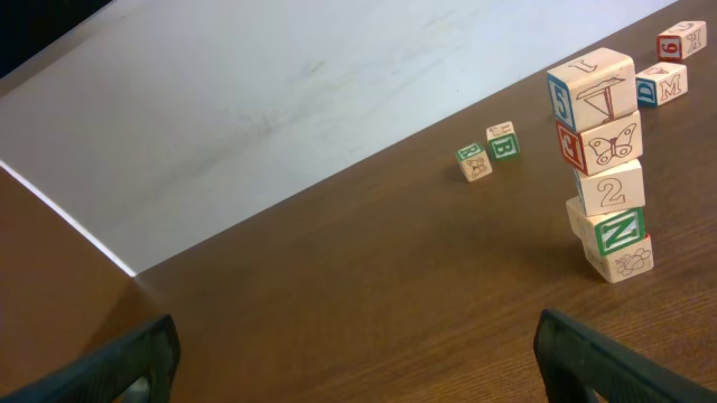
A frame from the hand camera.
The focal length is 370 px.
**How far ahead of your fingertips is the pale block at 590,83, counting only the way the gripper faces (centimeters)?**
11.9

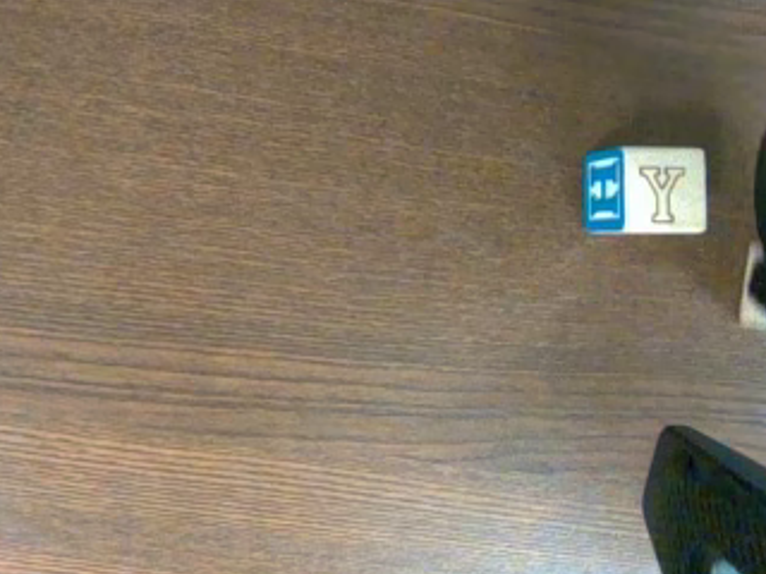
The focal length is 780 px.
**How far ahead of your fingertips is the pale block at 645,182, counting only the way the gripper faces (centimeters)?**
17.7

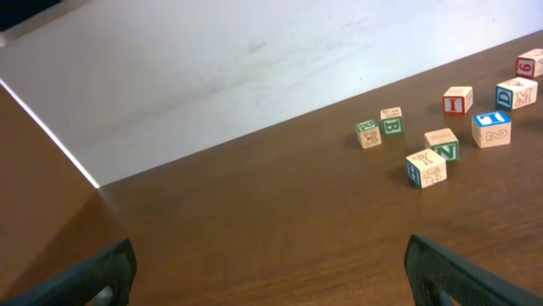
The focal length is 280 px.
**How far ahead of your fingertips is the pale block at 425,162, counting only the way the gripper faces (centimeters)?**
20.4

